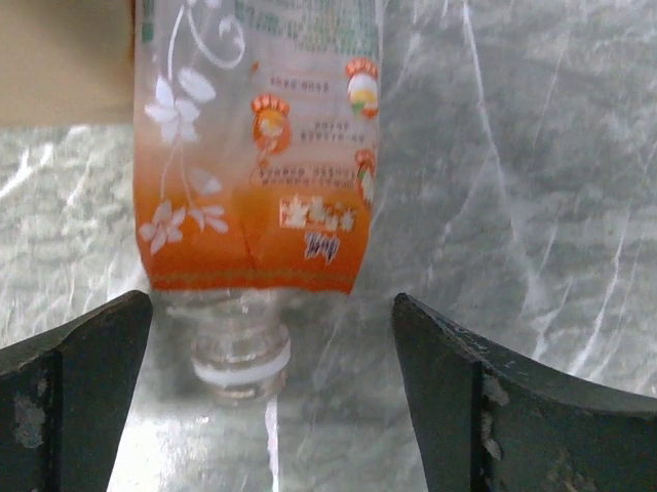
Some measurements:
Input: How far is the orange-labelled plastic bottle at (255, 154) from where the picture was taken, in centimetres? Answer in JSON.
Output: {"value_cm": 10.8}
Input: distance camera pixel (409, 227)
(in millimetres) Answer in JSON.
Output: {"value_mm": 156}
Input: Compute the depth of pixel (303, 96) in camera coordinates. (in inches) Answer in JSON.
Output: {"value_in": 4.6}
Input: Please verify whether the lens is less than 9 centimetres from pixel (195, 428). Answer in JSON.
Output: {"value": false}
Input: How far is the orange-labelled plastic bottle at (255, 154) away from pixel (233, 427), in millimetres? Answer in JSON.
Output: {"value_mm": 98}
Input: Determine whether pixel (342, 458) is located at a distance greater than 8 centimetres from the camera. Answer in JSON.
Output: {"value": true}
